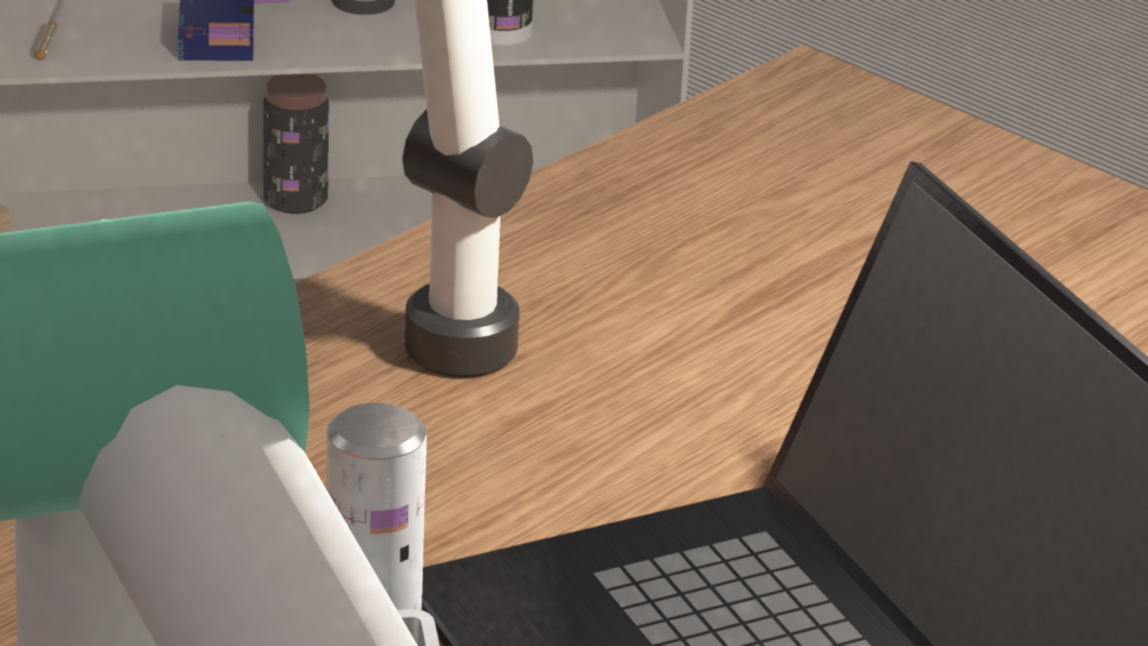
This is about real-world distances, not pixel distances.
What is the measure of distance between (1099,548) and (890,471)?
17.8 centimetres

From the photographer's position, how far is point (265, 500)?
1.158 m

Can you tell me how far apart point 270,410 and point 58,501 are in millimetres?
81

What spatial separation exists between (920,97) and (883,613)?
673 mm

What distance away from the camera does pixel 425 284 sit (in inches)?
83.54

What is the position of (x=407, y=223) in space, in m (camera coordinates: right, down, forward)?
(-0.168, -0.100, 3.381)

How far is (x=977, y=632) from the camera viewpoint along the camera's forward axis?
5.942 ft

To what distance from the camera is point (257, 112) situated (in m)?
3.400

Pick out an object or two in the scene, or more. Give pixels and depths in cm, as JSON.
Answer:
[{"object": "can", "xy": [382, 492], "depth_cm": 178.6}]

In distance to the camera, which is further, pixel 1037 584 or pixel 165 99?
pixel 165 99

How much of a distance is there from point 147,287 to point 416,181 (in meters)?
0.891

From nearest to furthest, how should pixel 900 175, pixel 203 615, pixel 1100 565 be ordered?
pixel 203 615, pixel 1100 565, pixel 900 175

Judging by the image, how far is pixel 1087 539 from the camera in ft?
5.743

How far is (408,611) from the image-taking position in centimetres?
180.8

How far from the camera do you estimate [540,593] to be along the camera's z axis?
6.164 ft

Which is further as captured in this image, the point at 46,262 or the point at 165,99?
the point at 165,99

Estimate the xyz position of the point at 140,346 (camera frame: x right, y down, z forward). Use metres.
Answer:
(-0.150, 0.008, 1.164)

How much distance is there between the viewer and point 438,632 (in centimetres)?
185.4
